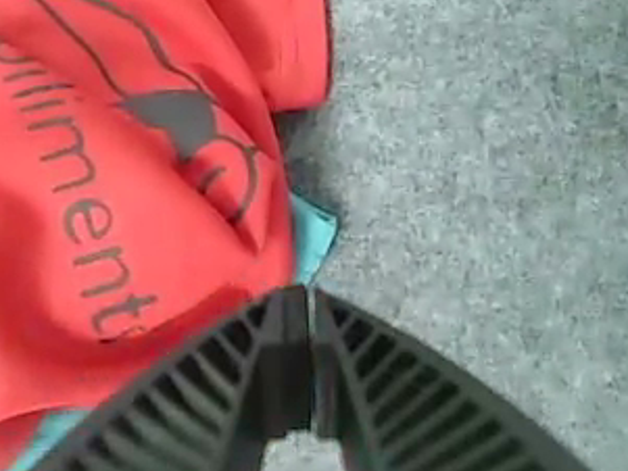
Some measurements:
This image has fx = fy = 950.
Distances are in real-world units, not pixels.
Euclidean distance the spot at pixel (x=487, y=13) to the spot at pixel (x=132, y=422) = 205 millimeters
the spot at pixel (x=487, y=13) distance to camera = 275 millimeters
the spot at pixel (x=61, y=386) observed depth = 222 millimeters
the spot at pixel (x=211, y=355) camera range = 117 millimeters
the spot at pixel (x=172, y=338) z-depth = 241 millimeters
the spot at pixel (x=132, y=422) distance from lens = 102 millimeters
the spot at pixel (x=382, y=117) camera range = 279 millimeters
